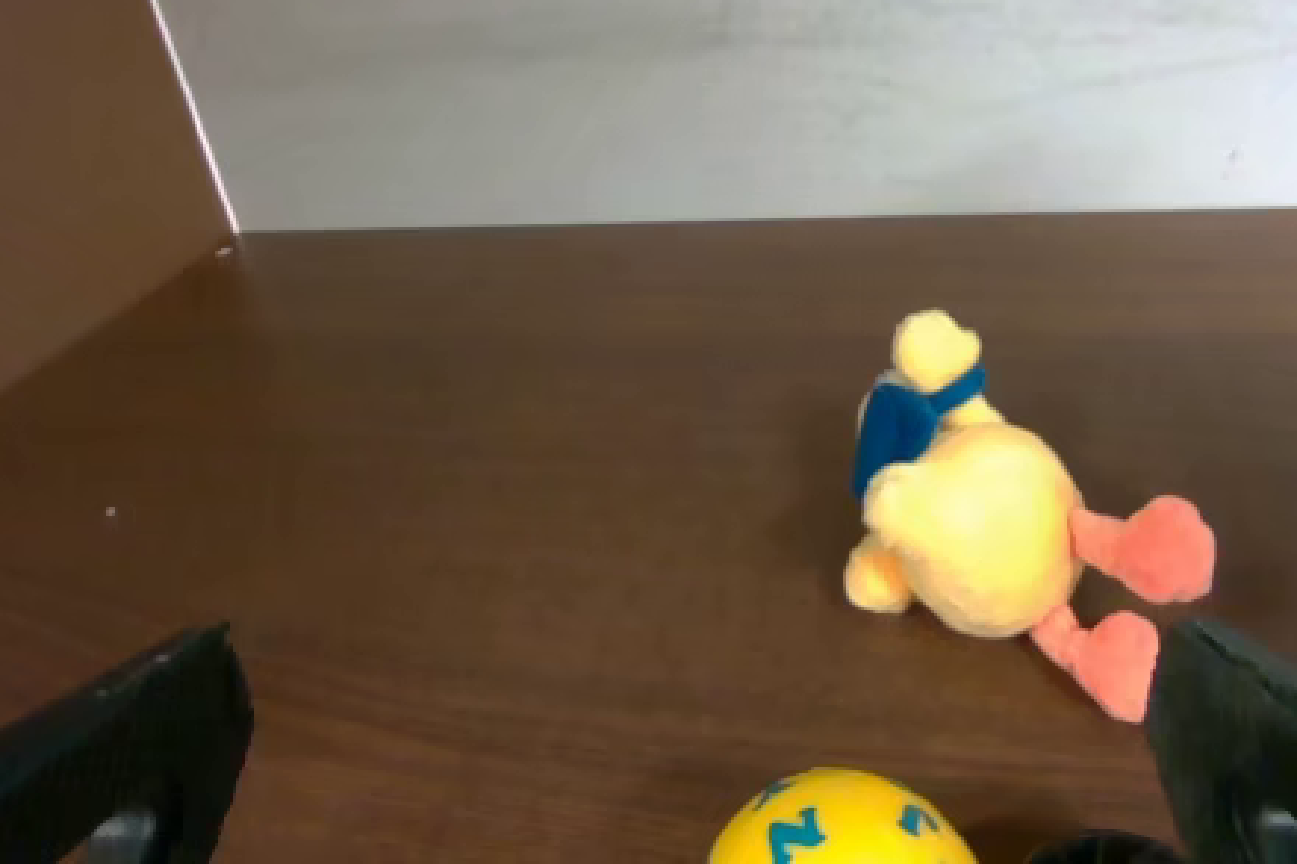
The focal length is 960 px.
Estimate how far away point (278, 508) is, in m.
0.429
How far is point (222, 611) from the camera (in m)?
0.372
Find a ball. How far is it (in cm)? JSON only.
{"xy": [835, 818], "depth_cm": 19.9}
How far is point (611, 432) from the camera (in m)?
0.449
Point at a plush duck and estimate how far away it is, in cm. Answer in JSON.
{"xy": [980, 544], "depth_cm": 28.9}
